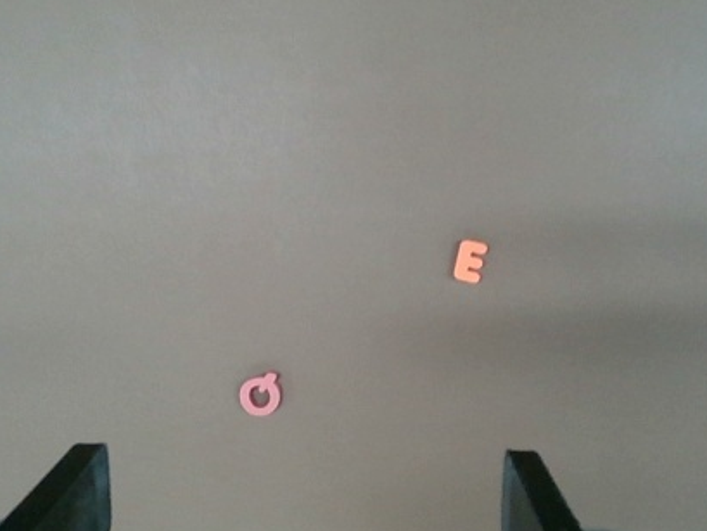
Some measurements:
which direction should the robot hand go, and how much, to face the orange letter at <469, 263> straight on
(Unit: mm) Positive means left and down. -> -104, -3
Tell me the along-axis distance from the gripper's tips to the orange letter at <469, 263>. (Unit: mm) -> 364
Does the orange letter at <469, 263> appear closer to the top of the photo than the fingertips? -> yes
